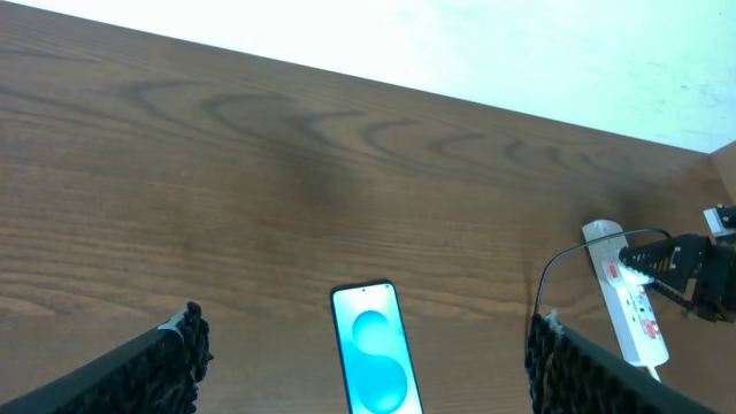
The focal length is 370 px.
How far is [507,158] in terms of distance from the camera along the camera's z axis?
1.963ft

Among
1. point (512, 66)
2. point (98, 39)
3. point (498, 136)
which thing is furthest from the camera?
point (498, 136)

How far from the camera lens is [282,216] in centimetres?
43.0

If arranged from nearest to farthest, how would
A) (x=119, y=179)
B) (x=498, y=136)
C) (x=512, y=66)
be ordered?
(x=119, y=179), (x=512, y=66), (x=498, y=136)

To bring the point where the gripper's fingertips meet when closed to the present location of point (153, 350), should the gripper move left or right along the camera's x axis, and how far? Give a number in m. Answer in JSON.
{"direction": "left", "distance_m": 0.043}

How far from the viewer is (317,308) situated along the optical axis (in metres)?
0.400

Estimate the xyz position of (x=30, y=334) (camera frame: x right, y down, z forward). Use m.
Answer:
(-0.286, 0.107, 0.311)

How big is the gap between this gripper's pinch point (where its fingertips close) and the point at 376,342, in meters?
0.322

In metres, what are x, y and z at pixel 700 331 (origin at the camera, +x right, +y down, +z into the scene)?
(0.518, 0.196, 0.581)

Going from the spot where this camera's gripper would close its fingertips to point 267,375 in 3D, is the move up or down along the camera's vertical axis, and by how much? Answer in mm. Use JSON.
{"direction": "down", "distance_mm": 128}

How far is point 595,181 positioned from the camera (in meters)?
0.649

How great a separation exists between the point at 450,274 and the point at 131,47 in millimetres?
486

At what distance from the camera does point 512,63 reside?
1.831ft

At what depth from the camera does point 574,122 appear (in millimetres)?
697

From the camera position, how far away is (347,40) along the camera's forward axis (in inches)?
19.92

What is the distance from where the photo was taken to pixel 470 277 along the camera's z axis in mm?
480

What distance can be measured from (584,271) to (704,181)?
0.461 meters

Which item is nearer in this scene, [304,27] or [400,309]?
[400,309]

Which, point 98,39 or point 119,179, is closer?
point 119,179

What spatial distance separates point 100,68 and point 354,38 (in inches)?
12.21

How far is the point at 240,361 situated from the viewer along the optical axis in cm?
35.5

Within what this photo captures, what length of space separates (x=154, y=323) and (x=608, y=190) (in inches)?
27.71

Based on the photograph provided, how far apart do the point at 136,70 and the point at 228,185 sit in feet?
0.611

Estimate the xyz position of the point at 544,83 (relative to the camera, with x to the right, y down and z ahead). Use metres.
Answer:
(0.280, -0.200, 0.599)

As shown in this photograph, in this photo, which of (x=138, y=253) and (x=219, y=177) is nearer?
(x=138, y=253)

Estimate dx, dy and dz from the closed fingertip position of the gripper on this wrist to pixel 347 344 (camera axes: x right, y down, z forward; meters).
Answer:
(-0.023, 0.109, 0.294)

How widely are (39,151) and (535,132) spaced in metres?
0.685
